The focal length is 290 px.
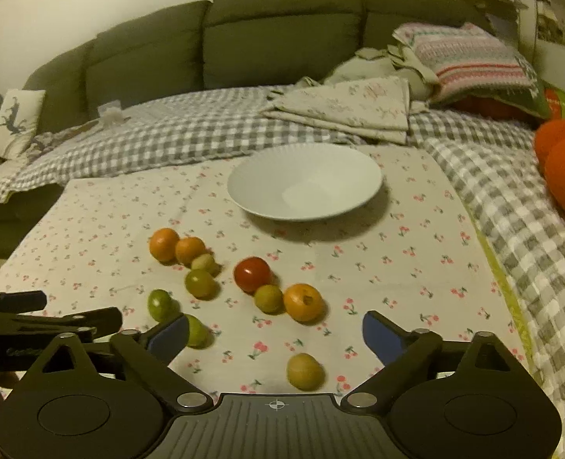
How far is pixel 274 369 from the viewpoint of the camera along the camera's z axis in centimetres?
21.7

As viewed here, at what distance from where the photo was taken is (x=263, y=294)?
25.9 cm

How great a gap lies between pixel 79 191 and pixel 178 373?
0.548m

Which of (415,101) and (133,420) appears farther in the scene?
(415,101)

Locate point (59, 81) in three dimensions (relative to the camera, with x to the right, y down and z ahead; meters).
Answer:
(-1.061, -0.734, 0.952)

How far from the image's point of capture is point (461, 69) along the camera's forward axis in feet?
1.626

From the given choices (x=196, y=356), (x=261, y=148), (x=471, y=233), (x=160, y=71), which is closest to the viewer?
(x=196, y=356)

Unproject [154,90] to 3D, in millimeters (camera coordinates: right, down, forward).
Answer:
(-497, -551, 967)

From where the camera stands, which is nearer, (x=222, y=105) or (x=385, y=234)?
(x=385, y=234)

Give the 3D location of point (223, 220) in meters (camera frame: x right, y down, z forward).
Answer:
(-0.081, -0.012, 0.391)

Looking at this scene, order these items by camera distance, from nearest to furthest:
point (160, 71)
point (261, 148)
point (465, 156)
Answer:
1. point (465, 156)
2. point (261, 148)
3. point (160, 71)

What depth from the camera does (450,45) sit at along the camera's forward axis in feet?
1.729

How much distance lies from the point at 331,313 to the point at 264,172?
25.7cm

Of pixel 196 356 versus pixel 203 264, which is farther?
pixel 203 264

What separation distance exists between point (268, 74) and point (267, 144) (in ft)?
1.737

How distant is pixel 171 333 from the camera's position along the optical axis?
0.101 meters

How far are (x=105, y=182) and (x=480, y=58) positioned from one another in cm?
91.9

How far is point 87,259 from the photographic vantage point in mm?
362

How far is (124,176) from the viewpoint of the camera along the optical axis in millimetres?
562

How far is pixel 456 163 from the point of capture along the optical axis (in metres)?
0.377

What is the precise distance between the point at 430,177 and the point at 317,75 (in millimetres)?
657

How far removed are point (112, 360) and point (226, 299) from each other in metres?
0.213

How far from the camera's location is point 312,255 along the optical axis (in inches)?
12.63
